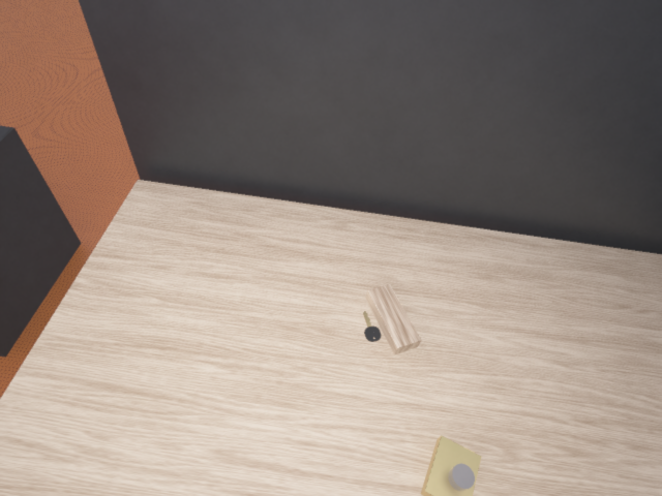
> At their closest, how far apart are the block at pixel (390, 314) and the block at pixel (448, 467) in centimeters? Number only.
13.6
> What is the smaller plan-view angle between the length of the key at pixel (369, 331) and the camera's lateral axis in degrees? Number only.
76
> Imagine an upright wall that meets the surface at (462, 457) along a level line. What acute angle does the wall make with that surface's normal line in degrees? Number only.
0
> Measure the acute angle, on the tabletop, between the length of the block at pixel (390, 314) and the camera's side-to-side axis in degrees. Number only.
69
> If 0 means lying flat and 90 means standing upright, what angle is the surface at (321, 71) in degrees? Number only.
90
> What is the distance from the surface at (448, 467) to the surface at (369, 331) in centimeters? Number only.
22.7
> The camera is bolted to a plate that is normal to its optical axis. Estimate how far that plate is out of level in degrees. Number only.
40
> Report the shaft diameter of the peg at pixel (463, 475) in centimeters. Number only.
2.9
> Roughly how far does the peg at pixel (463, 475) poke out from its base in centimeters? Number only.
1.8
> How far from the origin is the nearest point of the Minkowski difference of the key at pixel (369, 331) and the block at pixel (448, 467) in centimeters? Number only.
16.9
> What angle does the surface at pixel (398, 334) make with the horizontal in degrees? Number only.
1
